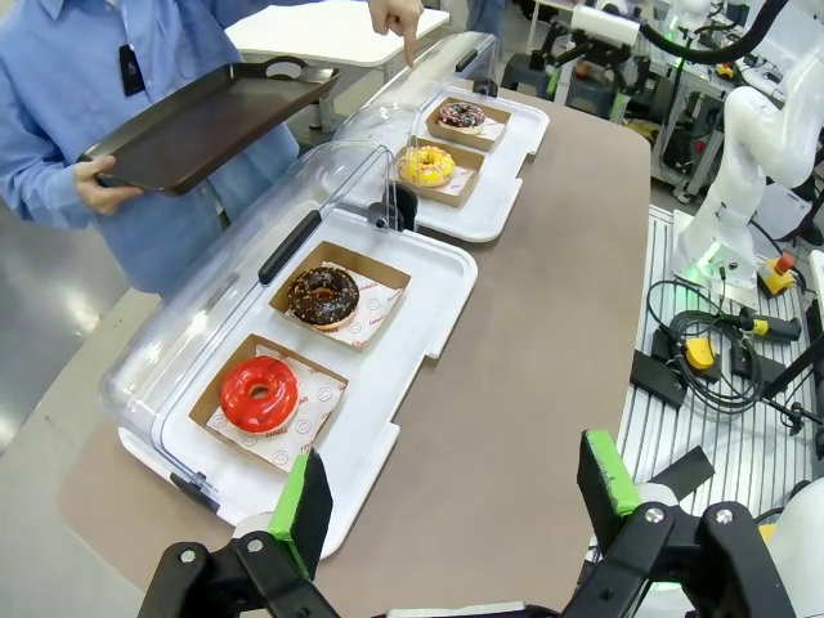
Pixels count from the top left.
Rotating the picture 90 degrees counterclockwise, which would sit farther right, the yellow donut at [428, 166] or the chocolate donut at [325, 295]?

the chocolate donut

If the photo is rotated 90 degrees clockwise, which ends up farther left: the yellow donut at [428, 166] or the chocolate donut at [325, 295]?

the chocolate donut

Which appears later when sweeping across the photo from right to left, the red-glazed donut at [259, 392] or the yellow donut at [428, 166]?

the red-glazed donut

